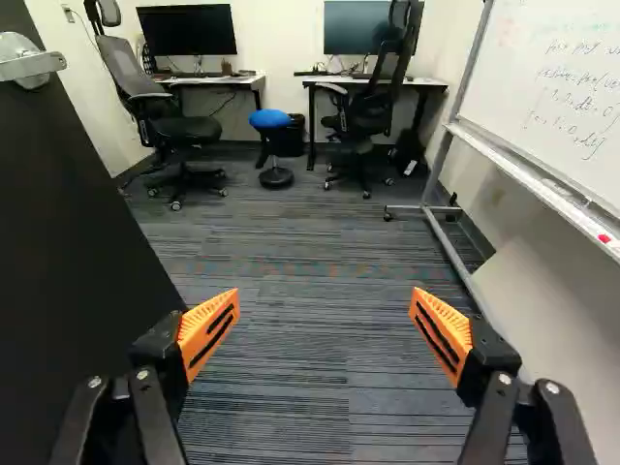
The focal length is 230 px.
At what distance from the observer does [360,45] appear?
205.7cm

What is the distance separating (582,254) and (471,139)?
642mm

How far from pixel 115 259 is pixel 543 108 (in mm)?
1353

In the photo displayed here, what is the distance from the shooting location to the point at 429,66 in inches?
89.25

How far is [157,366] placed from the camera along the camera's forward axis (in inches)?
4.27

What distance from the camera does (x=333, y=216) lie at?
5.821 feet

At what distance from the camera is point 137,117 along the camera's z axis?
56.91 inches

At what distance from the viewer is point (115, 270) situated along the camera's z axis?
21.25 inches

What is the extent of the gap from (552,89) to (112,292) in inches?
54.80

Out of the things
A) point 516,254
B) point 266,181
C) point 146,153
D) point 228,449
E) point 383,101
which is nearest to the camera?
point 228,449

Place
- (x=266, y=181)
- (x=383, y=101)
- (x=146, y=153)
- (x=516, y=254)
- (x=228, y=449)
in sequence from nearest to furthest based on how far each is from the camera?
(x=228, y=449) < (x=516, y=254) < (x=383, y=101) < (x=266, y=181) < (x=146, y=153)

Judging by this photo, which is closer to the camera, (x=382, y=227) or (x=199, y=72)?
(x=382, y=227)

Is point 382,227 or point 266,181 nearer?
point 382,227

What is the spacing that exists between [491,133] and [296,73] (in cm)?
191.1

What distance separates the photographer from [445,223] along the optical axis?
1714 millimetres

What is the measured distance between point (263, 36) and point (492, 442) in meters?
3.024

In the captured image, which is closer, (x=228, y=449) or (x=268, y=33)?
(x=228, y=449)

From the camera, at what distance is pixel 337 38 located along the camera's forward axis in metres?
2.028

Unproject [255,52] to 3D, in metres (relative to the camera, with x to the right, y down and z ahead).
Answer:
(-0.631, -1.897, 2.283)

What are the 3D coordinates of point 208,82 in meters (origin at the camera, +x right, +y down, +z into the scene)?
(-0.929, -1.355, 1.939)

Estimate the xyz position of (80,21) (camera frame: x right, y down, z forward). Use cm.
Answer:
(-181.9, -169.2, 164.7)

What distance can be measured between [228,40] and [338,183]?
1616mm

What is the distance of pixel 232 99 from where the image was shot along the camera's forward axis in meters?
2.543
